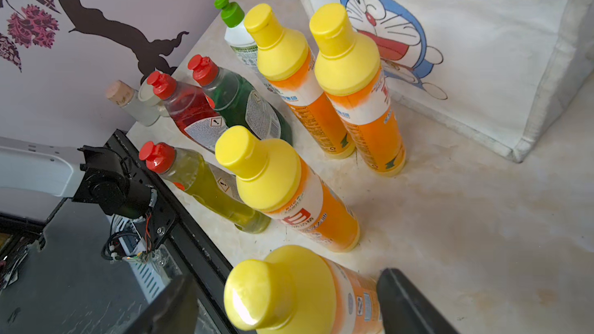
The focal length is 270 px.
The span of the smooth yellow cap at 347,67 from edge to edge is 45 millimeters.
Straight-line distance, the smooth yellow cap at 347,67 to the white bottle at 238,38: 249 millimeters.
